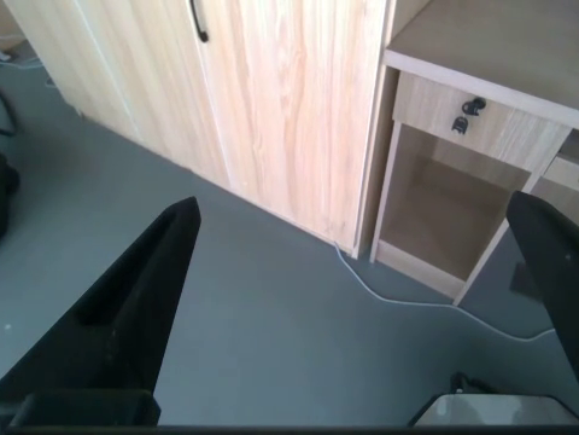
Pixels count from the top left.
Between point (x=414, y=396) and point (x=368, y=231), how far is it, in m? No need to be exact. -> 0.43 m
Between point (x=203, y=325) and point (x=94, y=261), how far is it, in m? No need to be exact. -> 0.40 m
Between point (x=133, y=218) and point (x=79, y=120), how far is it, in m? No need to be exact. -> 0.56 m
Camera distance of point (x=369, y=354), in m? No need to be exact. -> 1.03 m
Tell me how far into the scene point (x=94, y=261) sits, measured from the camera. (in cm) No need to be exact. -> 122 cm
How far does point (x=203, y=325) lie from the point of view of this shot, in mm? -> 1095 mm
